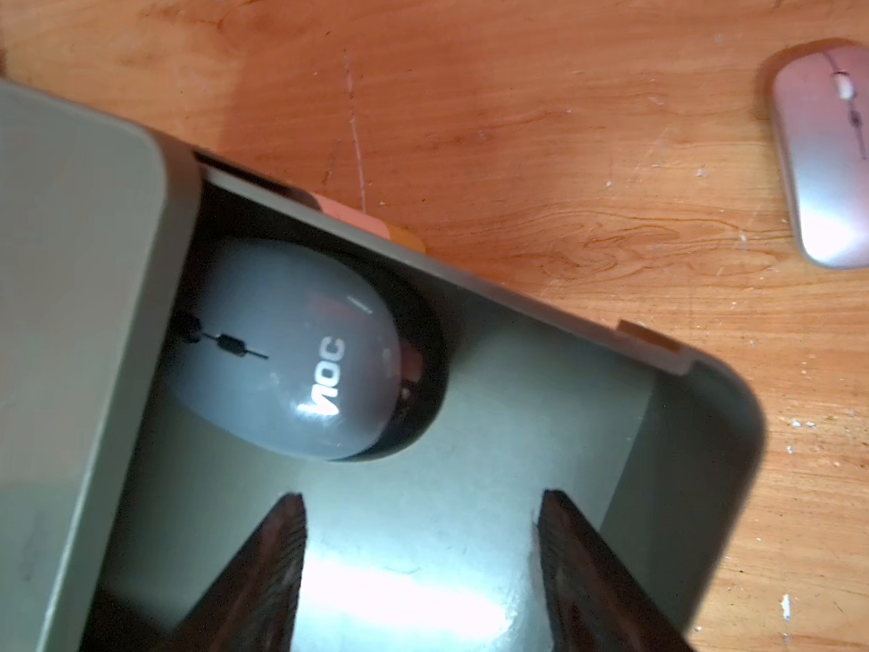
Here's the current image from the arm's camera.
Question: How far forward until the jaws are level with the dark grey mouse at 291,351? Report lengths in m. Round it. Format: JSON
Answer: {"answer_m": 0.03}

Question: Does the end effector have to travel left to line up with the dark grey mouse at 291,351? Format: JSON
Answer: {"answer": true}

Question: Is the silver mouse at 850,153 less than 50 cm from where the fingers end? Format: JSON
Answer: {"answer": true}

